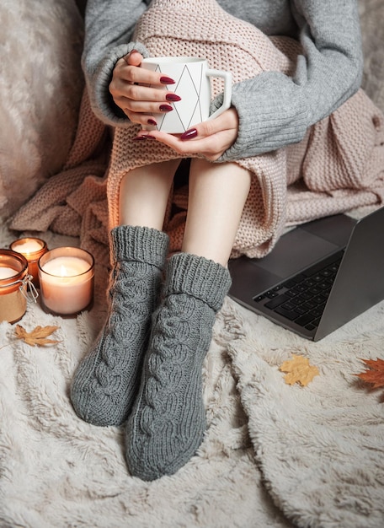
Operator: Work out whether the glass candle holder at (x=66, y=281) or the white ceramic mug at (x=188, y=91) is the more distant one. Use a full sentence.
Robot: Looking at the glass candle holder at (x=66, y=281) and the white ceramic mug at (x=188, y=91), the one further back is the glass candle holder.
Operator: Grasp planning: width of the white ceramic mug at (x=188, y=91) in m? Use a full sentence.
Robot: Width-wise, the white ceramic mug at (x=188, y=91) comes in at 0.09 m.
Operator: What's the minimum gripper opening that fits around the glass candle holder at (x=66, y=281) in m? Use a full sentence.
Robot: The true width of the glass candle holder at (x=66, y=281) is 0.08 m.
